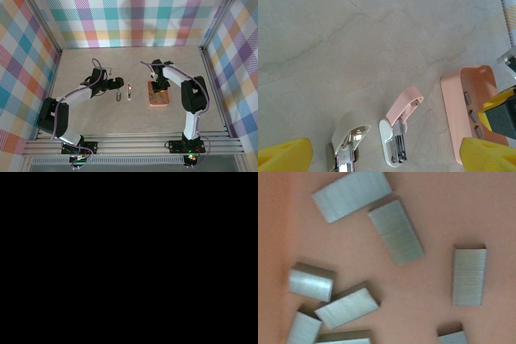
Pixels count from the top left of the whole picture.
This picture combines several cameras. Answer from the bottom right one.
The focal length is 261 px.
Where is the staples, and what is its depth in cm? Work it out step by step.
Position in the image: (397, 231)
Edges: (383, 205), (411, 261)
Size in the image = √((411 − 383)² + (261 − 205)²) = 63 px
Physical size ≈ 2.4 cm
Depth = focal length × physical size / size in the image = 261 × 2.4 / 63 = 9.9 cm
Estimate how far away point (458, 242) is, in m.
0.10
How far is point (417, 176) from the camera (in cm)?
9.2
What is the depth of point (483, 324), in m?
0.12
